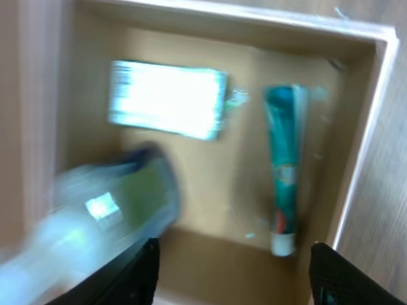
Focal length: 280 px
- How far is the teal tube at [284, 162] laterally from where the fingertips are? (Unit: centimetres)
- Approximately 4.3 cm right.
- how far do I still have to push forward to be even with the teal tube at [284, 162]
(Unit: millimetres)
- Looks like 135 mm.
